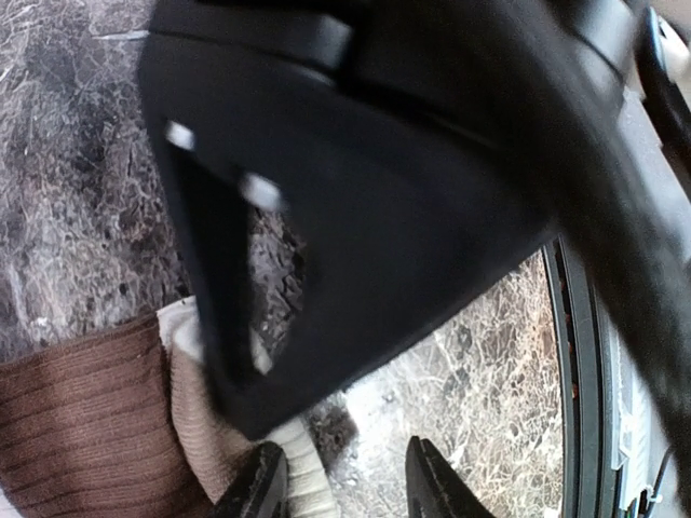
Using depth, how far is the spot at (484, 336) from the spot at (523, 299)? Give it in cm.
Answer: Roughly 3.0 cm.
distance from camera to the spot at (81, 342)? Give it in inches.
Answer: About 3.2 in from the camera.
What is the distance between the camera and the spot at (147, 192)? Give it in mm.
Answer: Maybe 96 mm.
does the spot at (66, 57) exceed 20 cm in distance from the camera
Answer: No
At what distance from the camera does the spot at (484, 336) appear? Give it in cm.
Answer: It's about 13.7 cm away.
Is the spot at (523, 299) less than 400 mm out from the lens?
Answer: Yes
